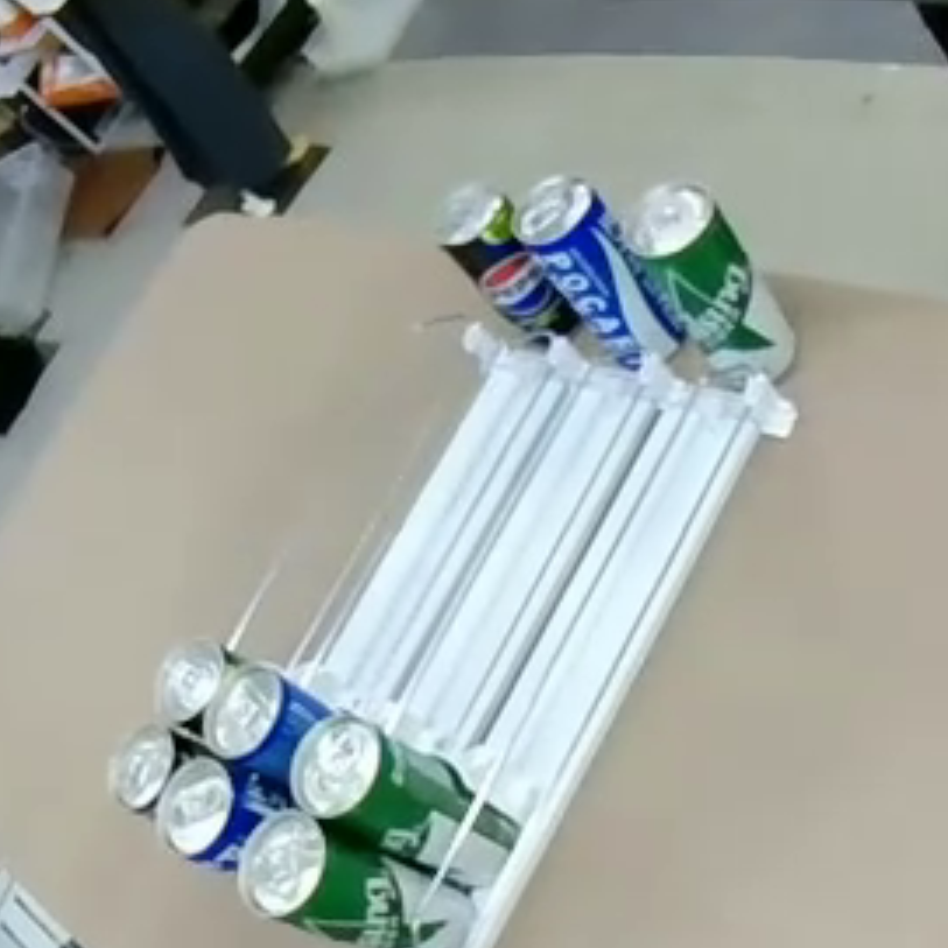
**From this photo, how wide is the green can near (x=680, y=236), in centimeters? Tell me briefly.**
4.9 cm, roughly.

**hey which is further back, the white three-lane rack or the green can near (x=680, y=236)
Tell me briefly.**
The white three-lane rack, I'd say.

